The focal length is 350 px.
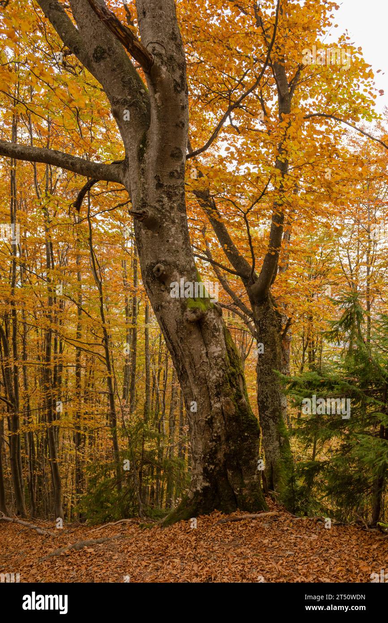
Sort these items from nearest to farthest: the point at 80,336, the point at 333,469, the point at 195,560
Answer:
the point at 195,560, the point at 333,469, the point at 80,336

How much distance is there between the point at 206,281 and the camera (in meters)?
9.62

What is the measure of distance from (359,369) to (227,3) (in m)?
6.36

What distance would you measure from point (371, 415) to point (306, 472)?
38.9 inches

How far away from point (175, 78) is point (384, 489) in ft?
14.5

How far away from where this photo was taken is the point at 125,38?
114 inches

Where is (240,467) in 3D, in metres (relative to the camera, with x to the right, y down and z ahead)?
(0.49, 1.63, 3.71)

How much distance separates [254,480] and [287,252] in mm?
4439

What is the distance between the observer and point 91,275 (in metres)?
10.6

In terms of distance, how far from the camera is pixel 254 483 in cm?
380

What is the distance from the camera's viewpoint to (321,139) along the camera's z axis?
5402 mm

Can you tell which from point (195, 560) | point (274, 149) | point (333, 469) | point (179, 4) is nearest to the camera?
point (195, 560)

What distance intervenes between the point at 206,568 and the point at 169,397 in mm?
17712

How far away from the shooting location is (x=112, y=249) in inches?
522

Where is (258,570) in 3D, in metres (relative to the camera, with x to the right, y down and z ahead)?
(0.48, 1.91, 2.62)

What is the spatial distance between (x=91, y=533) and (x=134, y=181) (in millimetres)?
4590

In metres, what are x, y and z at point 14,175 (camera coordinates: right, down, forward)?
(-4.65, -3.50, 9.17)

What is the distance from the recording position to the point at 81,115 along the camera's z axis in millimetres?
5555

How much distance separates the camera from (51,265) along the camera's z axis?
1054 cm

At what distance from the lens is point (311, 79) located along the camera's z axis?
638 cm

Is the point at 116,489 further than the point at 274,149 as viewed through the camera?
Yes

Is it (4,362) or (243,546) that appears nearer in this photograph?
(243,546)

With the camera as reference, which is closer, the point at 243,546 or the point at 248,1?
the point at 243,546
